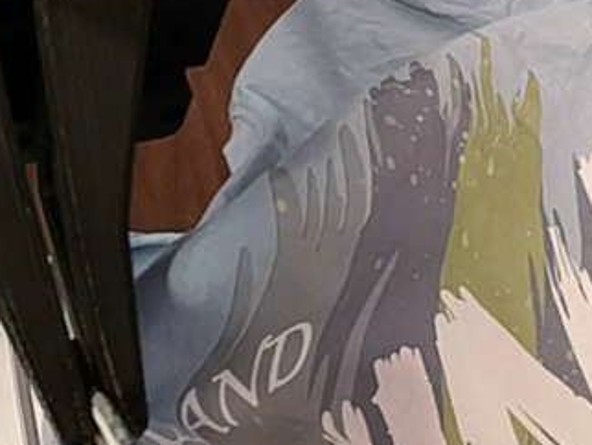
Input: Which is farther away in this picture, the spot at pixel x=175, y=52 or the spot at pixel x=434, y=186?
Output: It's the spot at pixel x=434, y=186.
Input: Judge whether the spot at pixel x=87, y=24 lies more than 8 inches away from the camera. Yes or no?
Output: No
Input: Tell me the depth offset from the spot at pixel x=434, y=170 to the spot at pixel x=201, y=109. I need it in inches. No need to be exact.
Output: By about 3 inches.
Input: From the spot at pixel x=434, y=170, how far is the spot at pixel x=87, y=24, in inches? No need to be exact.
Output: It comes to 8 inches.
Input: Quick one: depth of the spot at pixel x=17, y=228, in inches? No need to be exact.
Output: Somewhere near 3 inches.
